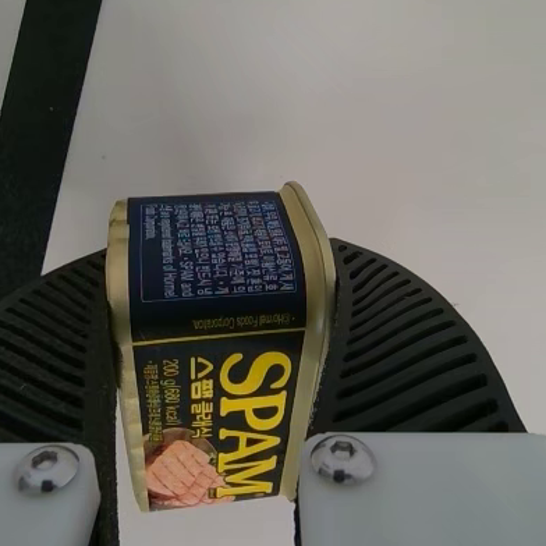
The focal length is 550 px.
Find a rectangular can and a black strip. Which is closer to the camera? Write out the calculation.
Rectangular can: at (216, 333), depth ~ 10.7 cm
Black strip: at (48, 124), depth ~ 19.0 cm
Compare the depths: 10.7 < 19.0
Closer: rectangular can
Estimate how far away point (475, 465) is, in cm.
6.4
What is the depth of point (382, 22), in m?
0.229
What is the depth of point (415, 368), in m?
0.086
